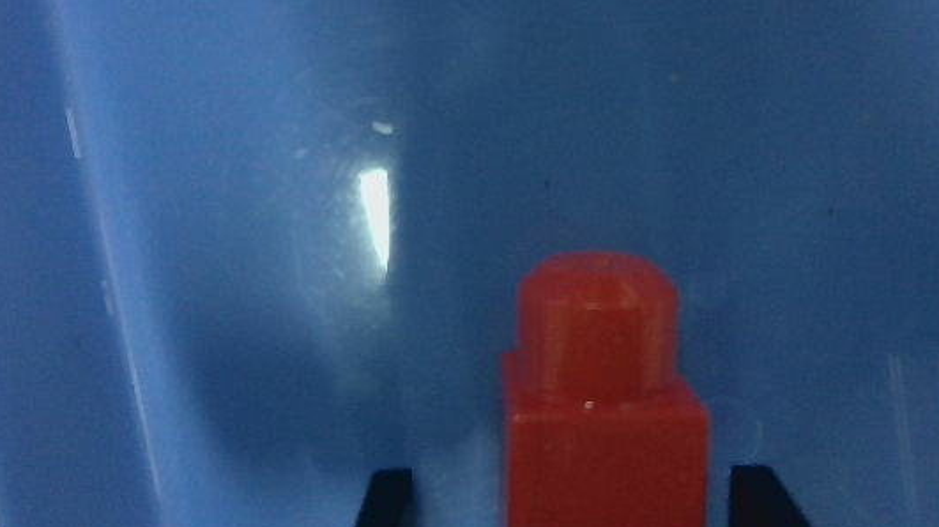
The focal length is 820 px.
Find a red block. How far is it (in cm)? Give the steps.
Pixel: (605, 425)
Edge pixels: (508, 444), (708, 444)
Size in the image = 708 - 508 = 200 px
Real size: about 3.1 cm
Distance from the camera = focal length * real size / size in the image = 820 * 3.1 / 200 = 12.7 cm
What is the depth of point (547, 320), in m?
0.13
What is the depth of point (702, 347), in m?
0.16
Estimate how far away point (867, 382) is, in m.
0.16
